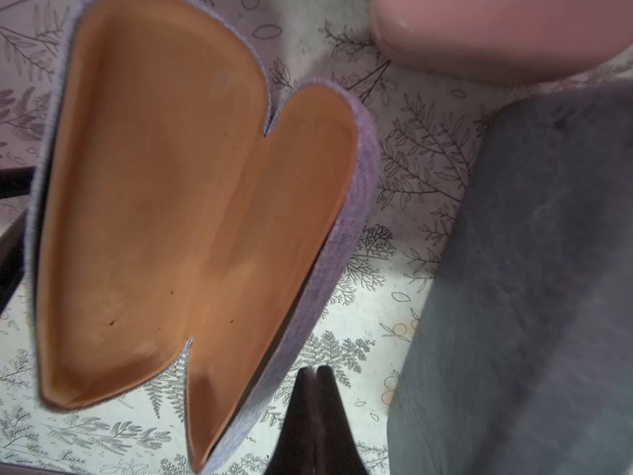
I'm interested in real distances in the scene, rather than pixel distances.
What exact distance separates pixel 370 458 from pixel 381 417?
3.4 cm

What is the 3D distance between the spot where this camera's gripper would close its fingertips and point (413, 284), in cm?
7.9

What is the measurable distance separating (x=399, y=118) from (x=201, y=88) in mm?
81

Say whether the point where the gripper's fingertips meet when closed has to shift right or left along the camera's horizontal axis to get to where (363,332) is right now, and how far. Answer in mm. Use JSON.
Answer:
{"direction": "right", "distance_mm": 28}

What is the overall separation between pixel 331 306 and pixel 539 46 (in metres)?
0.13

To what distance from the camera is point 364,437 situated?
0.583 ft

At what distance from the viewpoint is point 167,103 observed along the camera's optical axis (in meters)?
0.08

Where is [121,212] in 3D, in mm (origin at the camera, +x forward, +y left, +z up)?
(85, 63, 8)

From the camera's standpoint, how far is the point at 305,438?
0.212 ft

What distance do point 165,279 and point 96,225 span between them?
0.03 meters

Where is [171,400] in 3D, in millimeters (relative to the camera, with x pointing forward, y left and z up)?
(165, 90, -94)

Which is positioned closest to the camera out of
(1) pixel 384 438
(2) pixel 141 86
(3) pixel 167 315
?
(2) pixel 141 86

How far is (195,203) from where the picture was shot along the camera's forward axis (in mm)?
104

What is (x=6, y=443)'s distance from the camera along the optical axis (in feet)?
0.56

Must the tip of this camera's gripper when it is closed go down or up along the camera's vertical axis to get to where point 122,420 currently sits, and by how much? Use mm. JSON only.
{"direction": "down", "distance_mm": 58}

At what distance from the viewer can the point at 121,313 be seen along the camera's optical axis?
97mm

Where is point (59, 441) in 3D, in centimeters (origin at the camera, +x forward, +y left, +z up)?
(17.0, 16.5, -12.2)

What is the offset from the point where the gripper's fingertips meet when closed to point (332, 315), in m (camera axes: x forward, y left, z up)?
(0.054, -0.009, 0.009)

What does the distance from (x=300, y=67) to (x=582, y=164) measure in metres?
0.10

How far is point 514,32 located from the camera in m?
0.08

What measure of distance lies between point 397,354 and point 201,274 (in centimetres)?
12.0

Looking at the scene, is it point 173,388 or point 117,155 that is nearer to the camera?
point 117,155

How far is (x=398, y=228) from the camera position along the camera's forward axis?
0.14 metres

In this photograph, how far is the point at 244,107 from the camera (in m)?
0.10

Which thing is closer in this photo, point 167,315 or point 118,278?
point 118,278

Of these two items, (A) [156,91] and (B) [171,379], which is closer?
(A) [156,91]

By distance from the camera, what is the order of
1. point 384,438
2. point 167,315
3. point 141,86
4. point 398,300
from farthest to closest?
point 384,438, point 398,300, point 167,315, point 141,86
